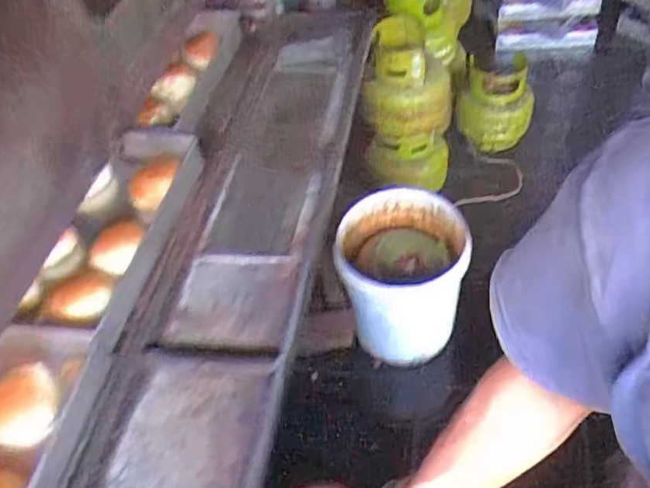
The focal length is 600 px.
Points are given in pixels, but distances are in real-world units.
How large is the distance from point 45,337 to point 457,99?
4.170ft

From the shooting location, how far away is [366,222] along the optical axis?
1417mm

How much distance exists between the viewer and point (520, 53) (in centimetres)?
197.9

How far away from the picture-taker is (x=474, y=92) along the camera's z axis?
1.733 metres

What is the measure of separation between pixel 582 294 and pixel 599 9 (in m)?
2.105

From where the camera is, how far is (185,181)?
1.109 meters

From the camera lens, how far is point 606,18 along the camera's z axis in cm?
208.2

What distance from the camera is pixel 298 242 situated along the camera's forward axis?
1.105m

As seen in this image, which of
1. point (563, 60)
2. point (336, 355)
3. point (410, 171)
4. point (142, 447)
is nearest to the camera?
point (142, 447)

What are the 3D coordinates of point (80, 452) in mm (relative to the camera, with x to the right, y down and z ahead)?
(-316, 270, 802)

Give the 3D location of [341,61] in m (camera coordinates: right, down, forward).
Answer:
(0.040, -0.434, 1.433)

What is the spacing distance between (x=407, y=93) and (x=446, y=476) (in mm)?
1081

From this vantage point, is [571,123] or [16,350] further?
[571,123]

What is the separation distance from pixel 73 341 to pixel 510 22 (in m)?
1.711

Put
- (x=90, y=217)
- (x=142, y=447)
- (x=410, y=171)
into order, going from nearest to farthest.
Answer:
(x=142, y=447)
(x=90, y=217)
(x=410, y=171)

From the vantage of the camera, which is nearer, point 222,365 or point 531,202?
point 222,365

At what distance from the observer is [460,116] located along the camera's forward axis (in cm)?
174.8

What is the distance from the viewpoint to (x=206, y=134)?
114.6cm

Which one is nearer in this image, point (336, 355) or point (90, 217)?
point (90, 217)

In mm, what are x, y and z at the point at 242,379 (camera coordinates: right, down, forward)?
(-112, 185, 832)

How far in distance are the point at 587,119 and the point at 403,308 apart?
4.328 feet

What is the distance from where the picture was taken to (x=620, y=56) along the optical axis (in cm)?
212.5

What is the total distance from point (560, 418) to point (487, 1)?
1606 mm
